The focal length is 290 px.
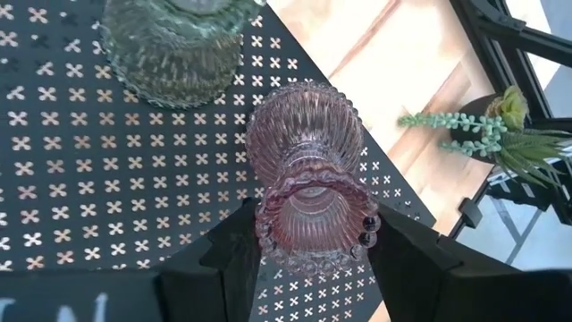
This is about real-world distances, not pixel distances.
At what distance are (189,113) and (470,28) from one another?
456mm

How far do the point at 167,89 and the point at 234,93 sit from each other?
0.04 metres

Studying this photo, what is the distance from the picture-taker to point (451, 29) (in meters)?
0.42

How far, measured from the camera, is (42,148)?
13.3cm

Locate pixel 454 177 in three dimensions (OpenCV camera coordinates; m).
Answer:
(0.268, 0.022, 0.464)

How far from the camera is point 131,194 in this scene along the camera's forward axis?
151mm

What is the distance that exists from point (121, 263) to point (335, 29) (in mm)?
320

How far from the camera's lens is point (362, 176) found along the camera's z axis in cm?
21.1

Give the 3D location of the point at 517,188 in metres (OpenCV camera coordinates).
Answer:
(0.442, 0.047, 0.554)

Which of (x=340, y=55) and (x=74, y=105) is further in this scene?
(x=340, y=55)

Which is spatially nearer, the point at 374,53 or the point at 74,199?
the point at 74,199

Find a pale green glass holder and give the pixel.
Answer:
(174, 49)

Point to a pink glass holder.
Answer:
(307,174)

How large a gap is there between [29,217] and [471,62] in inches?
21.59

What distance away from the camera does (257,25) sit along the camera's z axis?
0.17 meters

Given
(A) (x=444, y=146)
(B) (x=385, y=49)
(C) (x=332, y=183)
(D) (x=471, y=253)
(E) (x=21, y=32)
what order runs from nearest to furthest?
(D) (x=471, y=253) → (C) (x=332, y=183) → (E) (x=21, y=32) → (B) (x=385, y=49) → (A) (x=444, y=146)

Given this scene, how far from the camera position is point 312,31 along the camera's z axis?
33.1 cm

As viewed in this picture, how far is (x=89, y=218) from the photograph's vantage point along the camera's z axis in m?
0.14

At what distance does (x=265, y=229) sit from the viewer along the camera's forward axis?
87 mm
